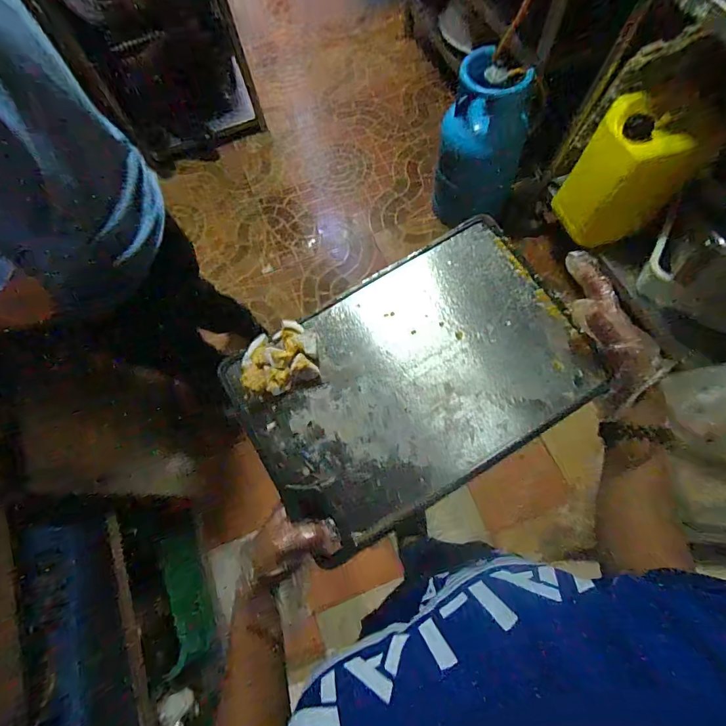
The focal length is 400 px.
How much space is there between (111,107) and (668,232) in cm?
220.0

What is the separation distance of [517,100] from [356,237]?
0.712m

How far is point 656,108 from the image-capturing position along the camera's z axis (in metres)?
1.008

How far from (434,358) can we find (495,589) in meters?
0.225

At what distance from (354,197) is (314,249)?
0.303 metres

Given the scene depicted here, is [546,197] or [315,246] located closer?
[546,197]

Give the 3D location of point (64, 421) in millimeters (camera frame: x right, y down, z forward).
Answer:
(-392, 76, 529)

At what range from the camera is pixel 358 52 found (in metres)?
1.984

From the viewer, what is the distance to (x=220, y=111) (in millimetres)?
1834

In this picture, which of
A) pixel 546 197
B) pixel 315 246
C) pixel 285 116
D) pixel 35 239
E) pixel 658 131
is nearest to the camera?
pixel 35 239

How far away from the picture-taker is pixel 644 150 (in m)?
1.056

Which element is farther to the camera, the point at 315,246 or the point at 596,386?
the point at 315,246

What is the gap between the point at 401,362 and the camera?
16.94 inches

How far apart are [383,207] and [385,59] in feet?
2.721

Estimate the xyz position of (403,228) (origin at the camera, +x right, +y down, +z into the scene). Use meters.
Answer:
(0.162, -0.541, 1.614)

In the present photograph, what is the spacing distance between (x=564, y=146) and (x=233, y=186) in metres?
1.289

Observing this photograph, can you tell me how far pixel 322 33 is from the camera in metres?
2.061

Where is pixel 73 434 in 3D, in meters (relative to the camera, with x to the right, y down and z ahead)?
(-0.387, 0.096, 0.537)

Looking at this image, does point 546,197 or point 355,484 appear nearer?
point 355,484

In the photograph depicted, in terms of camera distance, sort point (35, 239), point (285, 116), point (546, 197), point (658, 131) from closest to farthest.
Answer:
point (35, 239) → point (658, 131) → point (546, 197) → point (285, 116)

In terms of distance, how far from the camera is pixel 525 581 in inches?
10.66

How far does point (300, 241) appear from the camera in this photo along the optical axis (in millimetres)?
1646

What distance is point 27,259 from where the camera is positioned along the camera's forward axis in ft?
1.607
